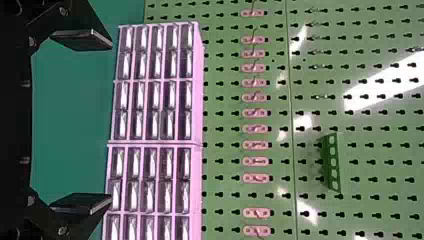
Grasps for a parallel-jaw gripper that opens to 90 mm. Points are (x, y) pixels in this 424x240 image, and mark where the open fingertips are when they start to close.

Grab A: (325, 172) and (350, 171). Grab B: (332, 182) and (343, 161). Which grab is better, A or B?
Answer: A

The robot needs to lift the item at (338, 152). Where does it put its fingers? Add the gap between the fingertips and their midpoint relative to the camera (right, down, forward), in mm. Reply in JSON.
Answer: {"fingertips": [[324, 172], [352, 169]], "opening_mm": 75, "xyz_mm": [344, 136, 590]}

